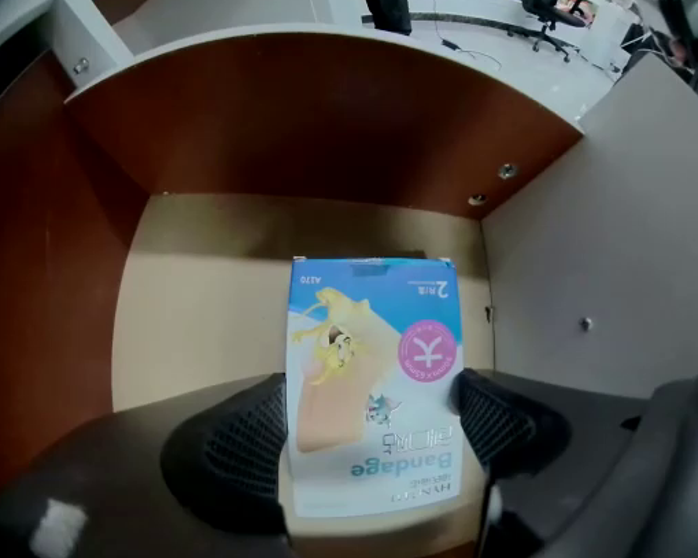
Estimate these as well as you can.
The 3D distance between point (328,348) and point (424,440) comes to 2.4 inches.
Behind point (328,348), at a greater camera distance, sits point (194,387), by 0.8 inches.
The camera is separated from point (424,440) by 3.0 inches.
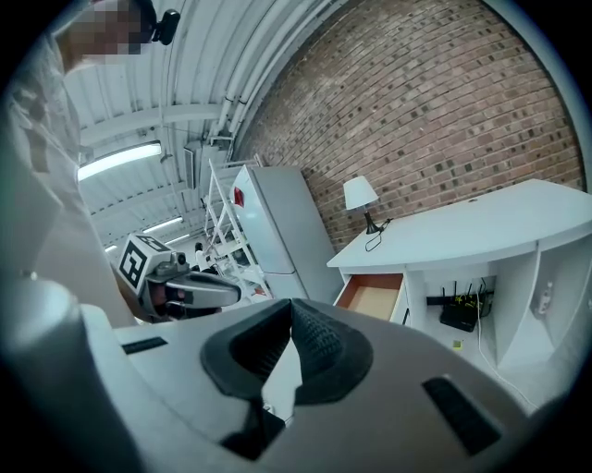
The 3D distance between point (320,111) and point (305,115) comes to 6.5 inches.
Behind point (274,186), at a greater camera distance, sits point (282,157), by 16.3 inches.
The camera is separated from point (292,143) by 50.7 inches.
